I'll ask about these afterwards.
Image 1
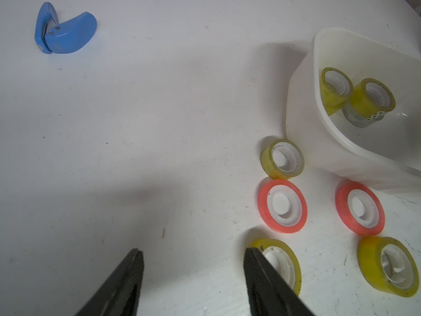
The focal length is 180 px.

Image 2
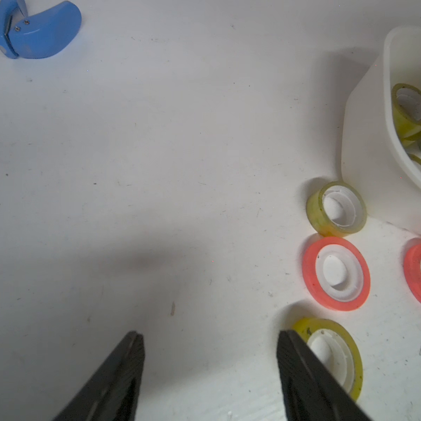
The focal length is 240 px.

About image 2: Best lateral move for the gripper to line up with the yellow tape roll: right.
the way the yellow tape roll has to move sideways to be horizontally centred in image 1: left.
